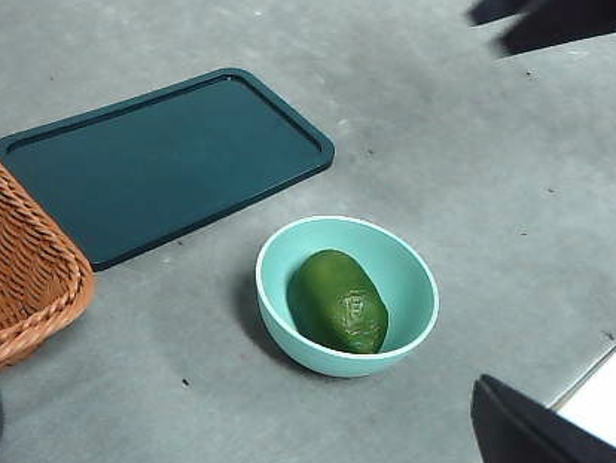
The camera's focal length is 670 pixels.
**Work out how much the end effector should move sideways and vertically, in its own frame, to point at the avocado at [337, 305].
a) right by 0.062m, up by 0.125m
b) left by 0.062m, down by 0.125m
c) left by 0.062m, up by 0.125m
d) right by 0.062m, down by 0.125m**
d

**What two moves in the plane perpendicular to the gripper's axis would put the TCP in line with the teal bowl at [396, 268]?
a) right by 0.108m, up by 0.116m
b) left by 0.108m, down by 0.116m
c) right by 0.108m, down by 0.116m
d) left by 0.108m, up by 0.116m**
c

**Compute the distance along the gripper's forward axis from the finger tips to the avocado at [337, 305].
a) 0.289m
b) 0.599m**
a

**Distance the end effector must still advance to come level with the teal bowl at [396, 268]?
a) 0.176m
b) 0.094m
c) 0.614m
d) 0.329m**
d

